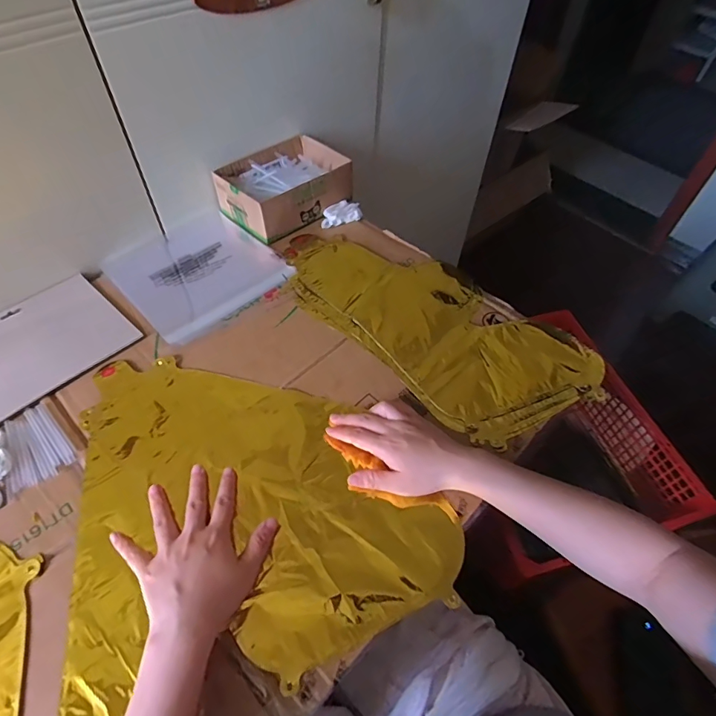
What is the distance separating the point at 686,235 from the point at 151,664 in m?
2.563

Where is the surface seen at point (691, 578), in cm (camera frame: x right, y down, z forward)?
(27.8, 18.4, 37.4)

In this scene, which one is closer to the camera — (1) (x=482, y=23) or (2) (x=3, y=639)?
(2) (x=3, y=639)

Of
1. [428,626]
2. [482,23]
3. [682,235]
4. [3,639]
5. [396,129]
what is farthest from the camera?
[682,235]

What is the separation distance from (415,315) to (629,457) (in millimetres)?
634

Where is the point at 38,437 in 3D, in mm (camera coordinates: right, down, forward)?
(-337, 83, 473)

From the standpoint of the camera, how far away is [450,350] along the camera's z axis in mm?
574

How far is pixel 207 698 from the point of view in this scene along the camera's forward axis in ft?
1.172

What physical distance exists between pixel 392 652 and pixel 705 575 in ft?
1.160

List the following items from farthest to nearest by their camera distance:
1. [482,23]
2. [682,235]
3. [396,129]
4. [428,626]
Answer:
[682,235] > [396,129] > [482,23] > [428,626]

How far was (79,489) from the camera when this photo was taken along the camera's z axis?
0.448m

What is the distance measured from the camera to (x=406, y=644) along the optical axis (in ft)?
1.792

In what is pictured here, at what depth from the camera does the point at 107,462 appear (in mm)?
465

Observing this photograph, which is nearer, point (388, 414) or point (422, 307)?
point (388, 414)

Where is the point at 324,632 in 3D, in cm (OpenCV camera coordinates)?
(-2.9, 23.7, 38.8)

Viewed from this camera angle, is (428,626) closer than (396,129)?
Yes

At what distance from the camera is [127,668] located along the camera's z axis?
362mm

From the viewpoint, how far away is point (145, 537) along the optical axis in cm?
42.4

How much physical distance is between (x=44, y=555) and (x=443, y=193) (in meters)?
1.460

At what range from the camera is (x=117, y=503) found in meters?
0.439

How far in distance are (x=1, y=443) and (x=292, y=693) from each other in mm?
377

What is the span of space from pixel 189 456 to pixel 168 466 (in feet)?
0.073

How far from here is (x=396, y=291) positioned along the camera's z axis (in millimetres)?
612
